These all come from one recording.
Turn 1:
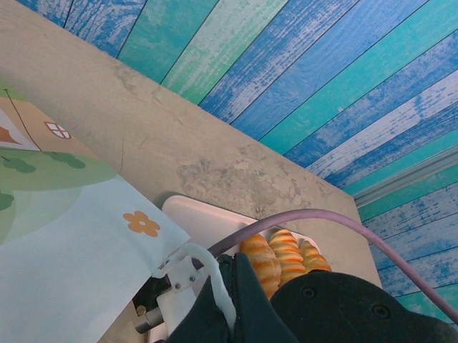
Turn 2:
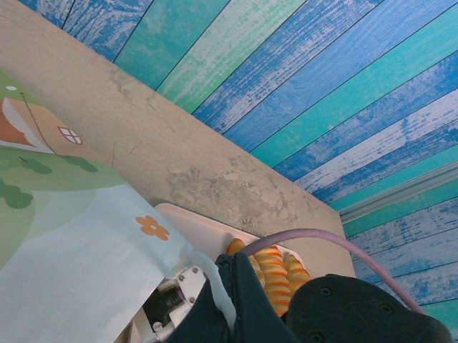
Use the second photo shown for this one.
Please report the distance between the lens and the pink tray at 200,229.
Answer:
Looks like 47 cm.
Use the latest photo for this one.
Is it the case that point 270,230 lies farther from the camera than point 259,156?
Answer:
No.
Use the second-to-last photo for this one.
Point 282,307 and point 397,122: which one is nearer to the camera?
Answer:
Should be point 282,307.
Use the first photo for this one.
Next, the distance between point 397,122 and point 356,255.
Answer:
Estimated: 36 cm.
